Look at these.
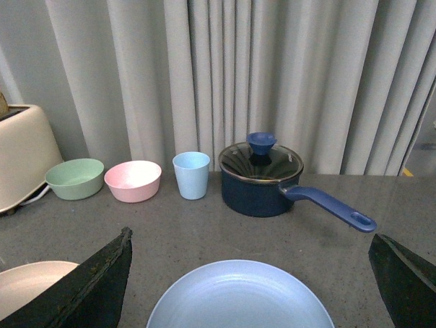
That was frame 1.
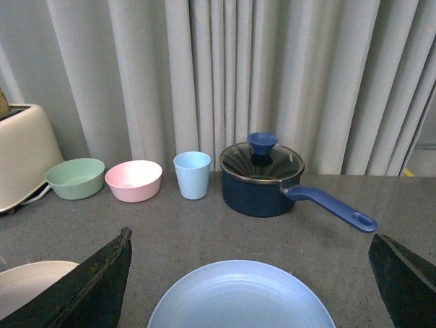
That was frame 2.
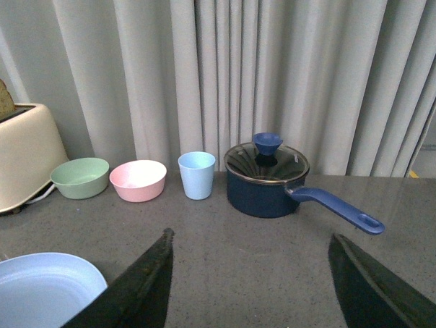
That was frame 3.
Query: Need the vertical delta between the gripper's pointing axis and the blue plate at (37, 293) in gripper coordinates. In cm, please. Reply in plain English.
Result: 26 cm down relative to the gripper axis.
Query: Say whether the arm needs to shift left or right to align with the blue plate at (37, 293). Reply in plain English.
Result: The blue plate at (37, 293)? left.
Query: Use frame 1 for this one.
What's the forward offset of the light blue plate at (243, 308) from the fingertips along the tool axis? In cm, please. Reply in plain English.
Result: 16 cm from the fingertips.
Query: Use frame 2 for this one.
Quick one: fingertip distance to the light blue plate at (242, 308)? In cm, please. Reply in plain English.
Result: Looks like 31 cm.
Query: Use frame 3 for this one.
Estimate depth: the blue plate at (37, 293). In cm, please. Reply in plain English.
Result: The blue plate at (37, 293) sits about 38 cm away.
